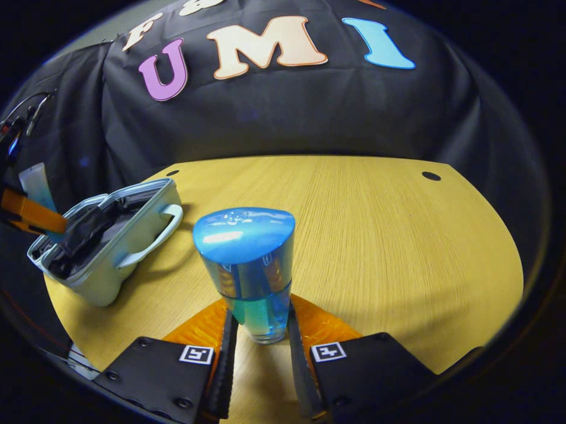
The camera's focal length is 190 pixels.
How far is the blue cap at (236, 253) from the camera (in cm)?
7.2
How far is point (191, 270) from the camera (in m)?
0.246
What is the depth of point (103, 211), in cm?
37.7
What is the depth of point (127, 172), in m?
0.987
